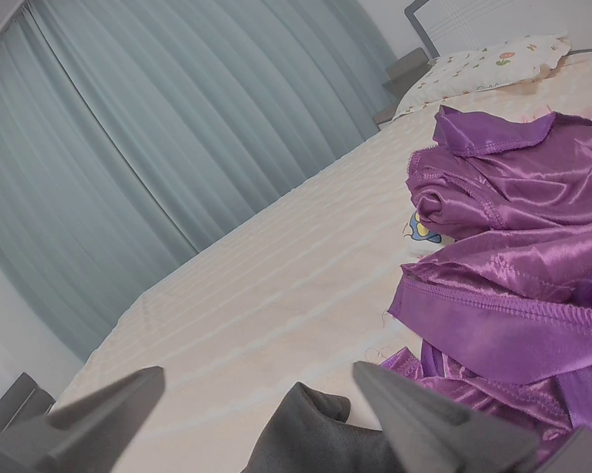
The surface at column 353, row 328 has a depth from the camera of 210 millimetres.
Weighing the surface at column 431, row 322 against the surface at column 92, row 233 for camera distance, the nearer is the surface at column 431, row 322.
As far as I can tell, the surface at column 87, row 279 is 1219 millimetres from the camera.
The estimated depth of the surface at column 158, row 192 from the camera is 1169 millimetres.
The surface at column 81, row 237 is at a depth of 1134 millimetres.
The surface at column 251, row 179 has a depth from the camera of 1262 millimetres.
